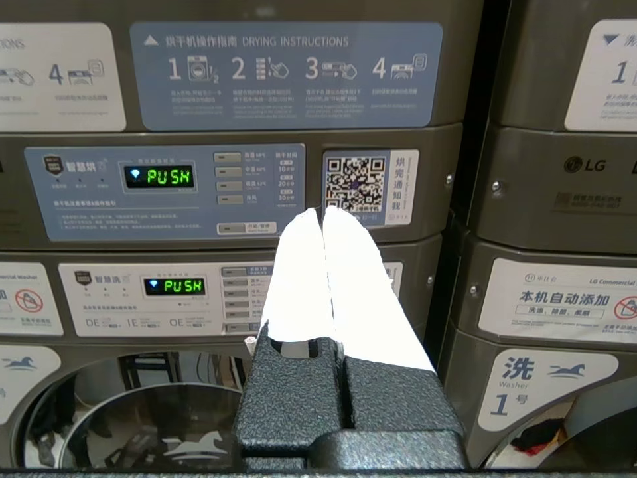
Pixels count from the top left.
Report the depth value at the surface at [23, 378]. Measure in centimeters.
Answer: 54.4
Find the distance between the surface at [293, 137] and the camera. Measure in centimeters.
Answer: 42.8
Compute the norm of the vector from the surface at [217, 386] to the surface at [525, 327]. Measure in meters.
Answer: 0.405
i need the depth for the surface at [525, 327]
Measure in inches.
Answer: 21.5
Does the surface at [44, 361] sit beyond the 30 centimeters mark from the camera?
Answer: Yes.
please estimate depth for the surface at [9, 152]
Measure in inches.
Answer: 16.0
